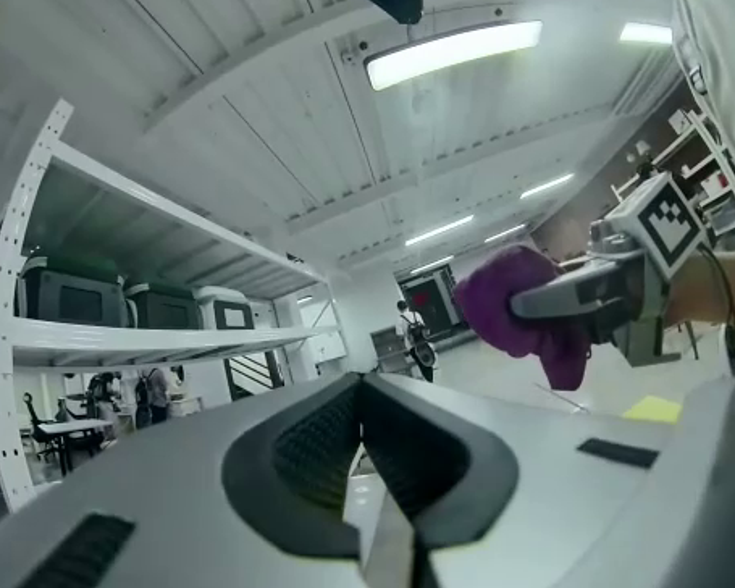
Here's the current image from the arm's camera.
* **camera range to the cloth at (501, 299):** 20.9cm.
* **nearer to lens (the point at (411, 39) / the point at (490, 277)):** The point at (490, 277).
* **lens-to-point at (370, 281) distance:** 578.3cm.
